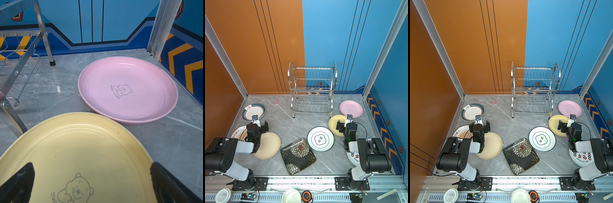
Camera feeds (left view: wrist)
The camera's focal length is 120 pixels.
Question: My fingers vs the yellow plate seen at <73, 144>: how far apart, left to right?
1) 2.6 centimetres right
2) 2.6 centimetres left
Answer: 2) 2.6 centimetres left

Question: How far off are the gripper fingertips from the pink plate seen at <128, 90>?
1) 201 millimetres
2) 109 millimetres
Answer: 1) 201 millimetres

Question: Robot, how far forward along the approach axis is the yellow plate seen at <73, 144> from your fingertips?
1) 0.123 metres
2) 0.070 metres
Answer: 2) 0.070 metres

